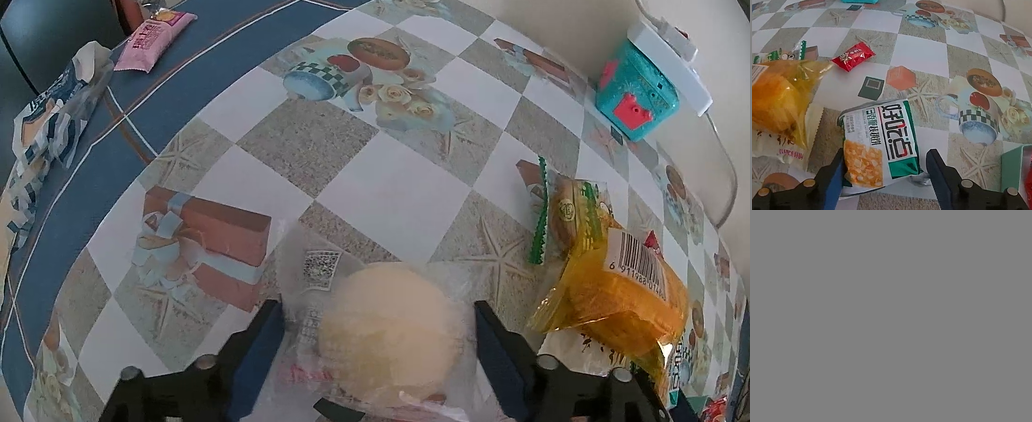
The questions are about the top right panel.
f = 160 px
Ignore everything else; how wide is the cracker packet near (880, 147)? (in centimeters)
About 4.9 centimeters, judging by the image.
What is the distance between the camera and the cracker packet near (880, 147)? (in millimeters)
105 millimeters, roughly.
